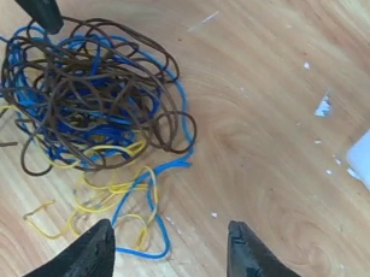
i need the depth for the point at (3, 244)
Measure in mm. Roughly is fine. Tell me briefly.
Close to 305 millimetres.

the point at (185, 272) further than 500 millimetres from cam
No.

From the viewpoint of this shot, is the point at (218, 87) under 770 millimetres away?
Yes.

